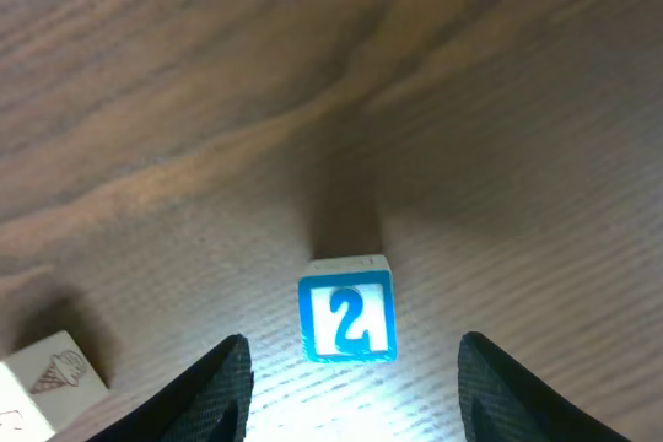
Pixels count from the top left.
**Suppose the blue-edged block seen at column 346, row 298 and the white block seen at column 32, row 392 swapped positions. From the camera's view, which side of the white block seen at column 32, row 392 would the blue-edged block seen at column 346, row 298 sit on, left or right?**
left

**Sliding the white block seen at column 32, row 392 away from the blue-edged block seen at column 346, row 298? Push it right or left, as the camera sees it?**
left

